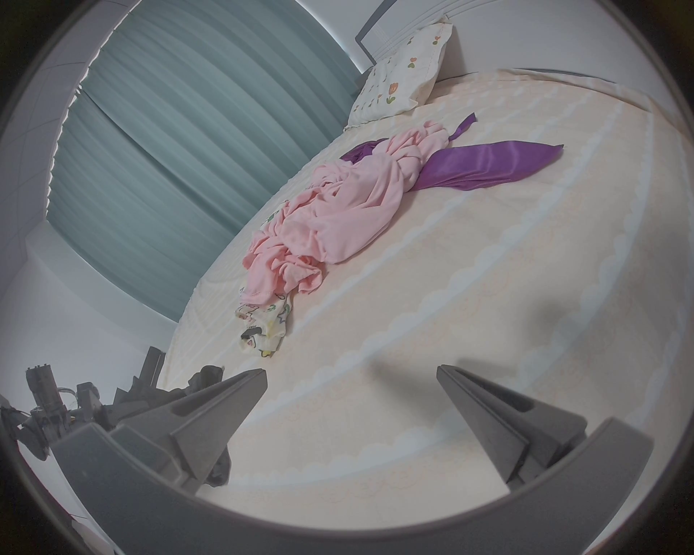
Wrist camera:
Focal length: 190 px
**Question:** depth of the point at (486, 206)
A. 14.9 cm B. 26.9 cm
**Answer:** A.

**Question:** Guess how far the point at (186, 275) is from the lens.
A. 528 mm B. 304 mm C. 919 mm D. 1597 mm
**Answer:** D.

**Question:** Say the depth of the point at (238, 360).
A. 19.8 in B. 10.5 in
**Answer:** B.

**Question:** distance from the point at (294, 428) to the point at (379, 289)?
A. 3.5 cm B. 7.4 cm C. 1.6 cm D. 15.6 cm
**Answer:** D.

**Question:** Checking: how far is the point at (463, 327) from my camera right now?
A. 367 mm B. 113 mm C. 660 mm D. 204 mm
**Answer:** B.

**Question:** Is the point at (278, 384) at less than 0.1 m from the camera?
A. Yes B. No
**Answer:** B.

